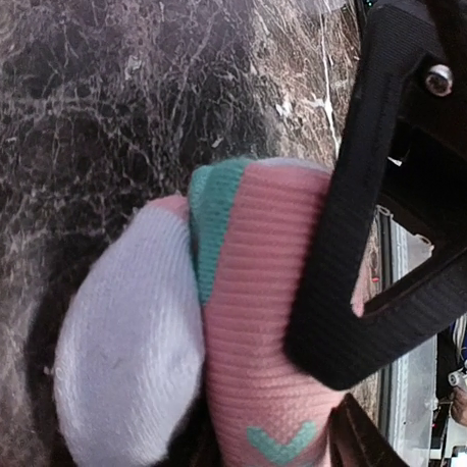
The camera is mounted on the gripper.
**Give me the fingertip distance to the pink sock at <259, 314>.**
It's 1.9in.

